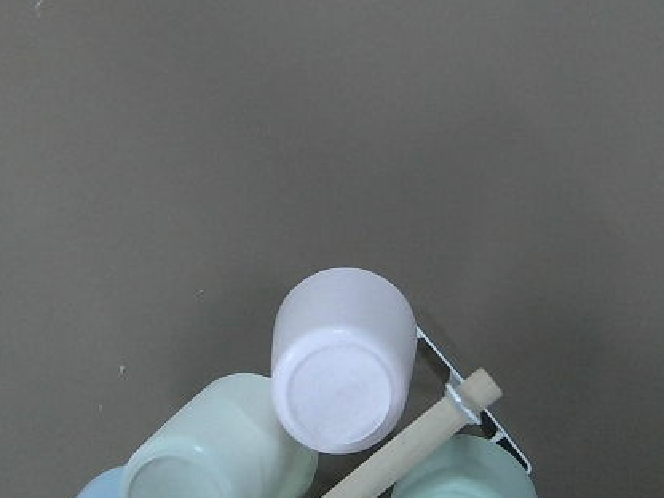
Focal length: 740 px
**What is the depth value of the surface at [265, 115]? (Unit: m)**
0.502 metres

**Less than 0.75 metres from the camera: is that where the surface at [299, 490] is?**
Yes

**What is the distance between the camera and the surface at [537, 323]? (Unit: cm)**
45.8 centimetres

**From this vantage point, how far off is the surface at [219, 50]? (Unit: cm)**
51.4 centimetres

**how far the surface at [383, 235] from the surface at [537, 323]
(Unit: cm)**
11.2 centimetres

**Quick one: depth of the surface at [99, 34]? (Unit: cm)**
52.8 centimetres

